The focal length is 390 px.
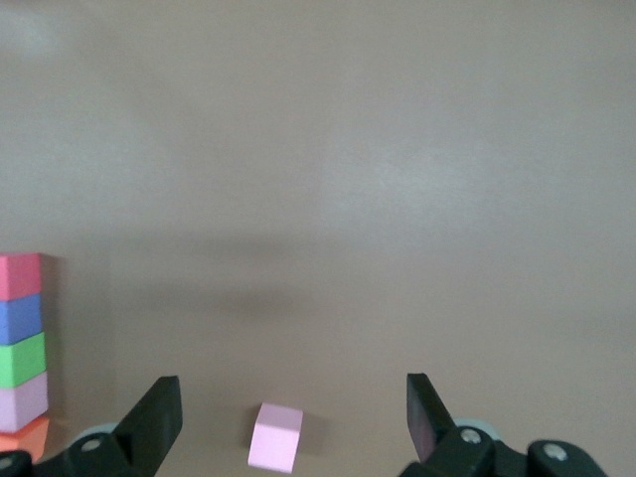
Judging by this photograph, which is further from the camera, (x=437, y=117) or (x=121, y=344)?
(x=121, y=344)

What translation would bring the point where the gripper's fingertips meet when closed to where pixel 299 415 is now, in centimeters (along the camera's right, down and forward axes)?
(-2.0, 20.1, 40.3)

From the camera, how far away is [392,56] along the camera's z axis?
1.719 ft

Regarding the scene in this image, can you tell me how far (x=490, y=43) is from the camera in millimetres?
516

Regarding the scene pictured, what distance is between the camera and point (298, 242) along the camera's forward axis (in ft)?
1.826

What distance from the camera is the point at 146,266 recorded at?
0.571 meters

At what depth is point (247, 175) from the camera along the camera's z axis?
0.550 m

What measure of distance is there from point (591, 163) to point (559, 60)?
0.483ft

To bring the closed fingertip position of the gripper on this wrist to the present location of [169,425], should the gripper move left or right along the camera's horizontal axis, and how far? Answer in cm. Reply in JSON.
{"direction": "left", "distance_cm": 4.4}

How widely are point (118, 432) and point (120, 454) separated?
1.7 cm

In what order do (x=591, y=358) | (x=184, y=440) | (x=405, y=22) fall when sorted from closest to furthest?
1. (x=405, y=22)
2. (x=591, y=358)
3. (x=184, y=440)

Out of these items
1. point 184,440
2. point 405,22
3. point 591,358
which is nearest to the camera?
point 405,22

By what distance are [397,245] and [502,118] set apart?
0.227 meters

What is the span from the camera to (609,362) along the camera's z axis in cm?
55.4

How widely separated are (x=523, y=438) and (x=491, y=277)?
0.828ft

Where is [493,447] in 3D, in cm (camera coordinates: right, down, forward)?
(4.5, 5.5, 10.0)

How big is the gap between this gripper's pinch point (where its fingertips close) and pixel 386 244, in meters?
0.405

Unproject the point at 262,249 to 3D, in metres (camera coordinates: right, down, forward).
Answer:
(-0.084, 0.014, 0.560)

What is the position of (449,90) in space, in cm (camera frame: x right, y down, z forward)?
(17.7, -20.5, 52.5)

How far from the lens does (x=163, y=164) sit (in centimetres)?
55.4

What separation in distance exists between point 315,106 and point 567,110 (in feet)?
1.135

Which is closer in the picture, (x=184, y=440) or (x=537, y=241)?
(x=537, y=241)

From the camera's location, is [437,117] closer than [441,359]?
Yes

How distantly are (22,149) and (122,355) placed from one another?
13.36 inches

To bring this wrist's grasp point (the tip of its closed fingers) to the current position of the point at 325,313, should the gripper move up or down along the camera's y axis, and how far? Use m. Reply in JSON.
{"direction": "down", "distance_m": 0.048}

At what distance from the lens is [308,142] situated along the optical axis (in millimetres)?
541

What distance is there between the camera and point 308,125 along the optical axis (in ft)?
1.768
